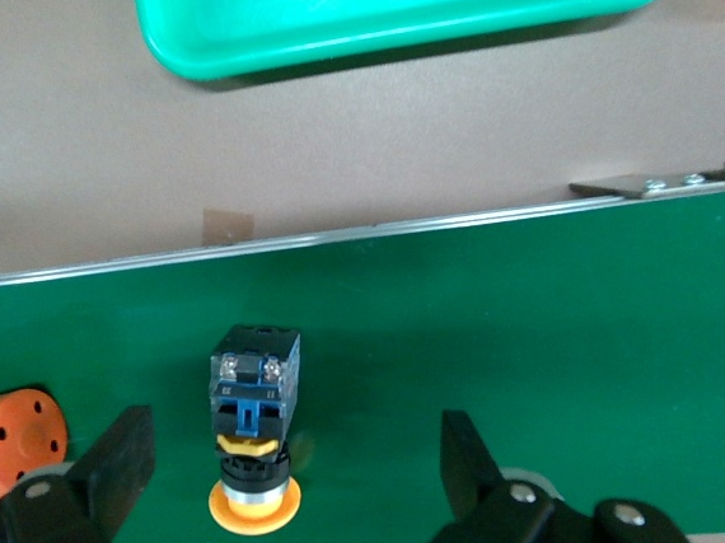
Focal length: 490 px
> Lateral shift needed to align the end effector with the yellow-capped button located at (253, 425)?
0.018 meters left
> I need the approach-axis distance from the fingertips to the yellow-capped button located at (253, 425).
0.012 meters
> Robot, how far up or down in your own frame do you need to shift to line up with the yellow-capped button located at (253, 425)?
0.007 meters down
